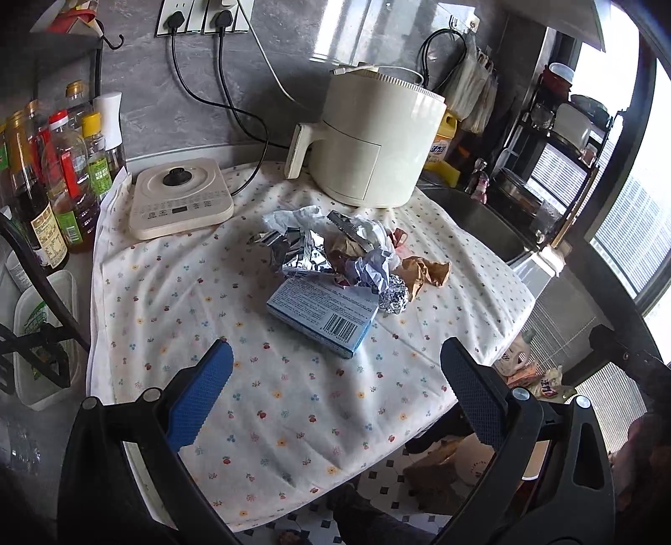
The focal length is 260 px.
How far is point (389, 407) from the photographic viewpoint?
22.5cm

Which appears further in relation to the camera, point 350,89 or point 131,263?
point 350,89

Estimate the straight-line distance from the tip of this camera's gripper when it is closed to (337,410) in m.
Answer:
0.129

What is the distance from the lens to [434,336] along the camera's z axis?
1.004 ft

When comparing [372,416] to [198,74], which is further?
[198,74]

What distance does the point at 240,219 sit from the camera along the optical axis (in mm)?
361

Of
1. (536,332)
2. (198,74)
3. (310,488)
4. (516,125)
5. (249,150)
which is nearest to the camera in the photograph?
(310,488)

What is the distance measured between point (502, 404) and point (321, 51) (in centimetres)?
62.7

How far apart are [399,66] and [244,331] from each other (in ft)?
2.324

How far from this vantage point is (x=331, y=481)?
167 millimetres

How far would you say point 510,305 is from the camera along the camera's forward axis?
0.383m

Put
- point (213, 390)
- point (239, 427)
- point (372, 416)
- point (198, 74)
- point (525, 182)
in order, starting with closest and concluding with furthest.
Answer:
point (213, 390) → point (239, 427) → point (372, 416) → point (198, 74) → point (525, 182)

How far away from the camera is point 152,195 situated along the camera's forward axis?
1.098 feet

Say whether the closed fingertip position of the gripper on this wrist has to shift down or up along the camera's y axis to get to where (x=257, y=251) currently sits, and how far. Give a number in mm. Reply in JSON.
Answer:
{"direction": "up", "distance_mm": 58}

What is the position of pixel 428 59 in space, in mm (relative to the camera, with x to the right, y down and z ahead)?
(263, -589, 512)

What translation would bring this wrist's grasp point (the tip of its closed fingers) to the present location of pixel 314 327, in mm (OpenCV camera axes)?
(-20, 23, 118)

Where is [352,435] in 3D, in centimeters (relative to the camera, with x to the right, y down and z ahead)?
(1.6, 15.1, 19.8)

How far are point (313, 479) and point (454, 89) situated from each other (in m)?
0.907

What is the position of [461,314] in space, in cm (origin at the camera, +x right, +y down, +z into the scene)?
(18.7, 6.7, 34.4)

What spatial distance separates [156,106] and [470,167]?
937mm

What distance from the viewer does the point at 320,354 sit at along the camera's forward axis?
0.839 feet

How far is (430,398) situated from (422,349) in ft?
0.213

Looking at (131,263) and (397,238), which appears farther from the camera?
(397,238)

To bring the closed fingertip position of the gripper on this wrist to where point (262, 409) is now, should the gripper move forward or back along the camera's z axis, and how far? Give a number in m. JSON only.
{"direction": "forward", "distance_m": 0.071}

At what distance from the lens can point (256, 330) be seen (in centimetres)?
25.8

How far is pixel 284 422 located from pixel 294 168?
412 millimetres

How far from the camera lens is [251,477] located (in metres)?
0.151
